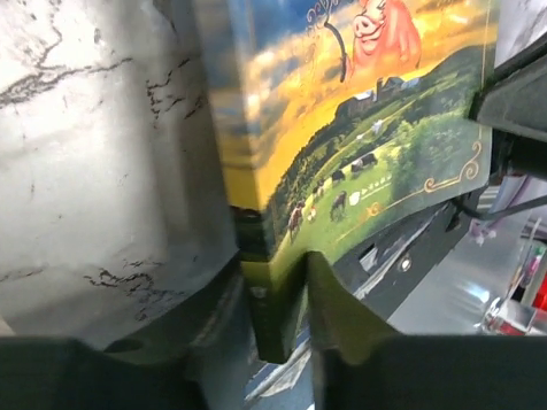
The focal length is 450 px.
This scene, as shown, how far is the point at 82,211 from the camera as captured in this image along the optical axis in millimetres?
105

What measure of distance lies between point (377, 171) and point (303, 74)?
6.4 centimetres

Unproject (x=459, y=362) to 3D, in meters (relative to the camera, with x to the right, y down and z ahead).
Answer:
(0.014, 0.012, 0.033)

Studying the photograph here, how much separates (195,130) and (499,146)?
0.961 feet

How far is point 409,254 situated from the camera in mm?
286

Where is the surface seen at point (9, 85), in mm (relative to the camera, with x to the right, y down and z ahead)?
(-48, -22, 84)

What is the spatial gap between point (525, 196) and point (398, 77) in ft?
1.427

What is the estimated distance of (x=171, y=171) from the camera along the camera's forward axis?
120 mm

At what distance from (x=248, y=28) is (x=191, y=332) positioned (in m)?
0.062

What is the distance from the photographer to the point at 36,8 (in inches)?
3.25

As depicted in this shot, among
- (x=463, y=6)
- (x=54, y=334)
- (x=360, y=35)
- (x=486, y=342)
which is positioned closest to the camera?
(x=486, y=342)

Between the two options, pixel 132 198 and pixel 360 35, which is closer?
pixel 132 198

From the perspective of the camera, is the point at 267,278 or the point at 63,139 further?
the point at 267,278

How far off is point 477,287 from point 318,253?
47.1 cm

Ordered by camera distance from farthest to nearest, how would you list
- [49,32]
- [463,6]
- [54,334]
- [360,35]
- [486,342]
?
[463,6]
[360,35]
[54,334]
[49,32]
[486,342]

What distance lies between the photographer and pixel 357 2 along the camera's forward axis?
0.130 meters

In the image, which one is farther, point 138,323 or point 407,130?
point 407,130

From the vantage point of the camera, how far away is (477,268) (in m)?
0.489

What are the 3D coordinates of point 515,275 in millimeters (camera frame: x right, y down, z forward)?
(465, 135, 835)

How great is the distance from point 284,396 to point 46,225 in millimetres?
160

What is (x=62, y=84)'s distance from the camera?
0.091 meters

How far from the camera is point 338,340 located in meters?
0.074

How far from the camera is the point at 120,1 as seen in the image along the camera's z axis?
0.093m
